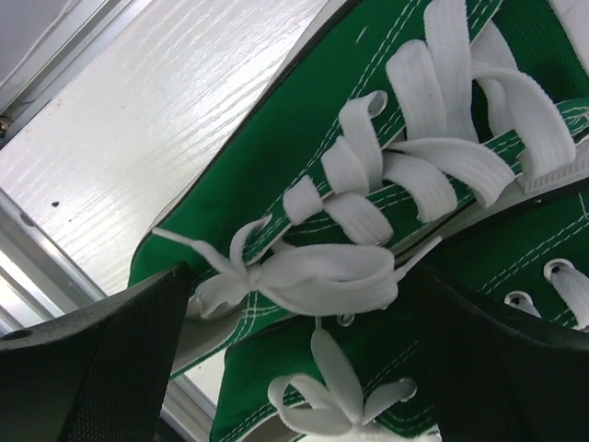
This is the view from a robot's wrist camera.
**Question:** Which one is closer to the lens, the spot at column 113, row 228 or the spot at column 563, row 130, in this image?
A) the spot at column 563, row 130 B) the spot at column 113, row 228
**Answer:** A

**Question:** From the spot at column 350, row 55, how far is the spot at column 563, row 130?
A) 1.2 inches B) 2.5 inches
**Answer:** B

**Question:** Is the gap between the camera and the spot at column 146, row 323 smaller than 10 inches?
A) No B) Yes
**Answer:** B

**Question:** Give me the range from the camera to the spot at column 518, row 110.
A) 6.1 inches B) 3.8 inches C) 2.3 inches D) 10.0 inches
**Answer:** B

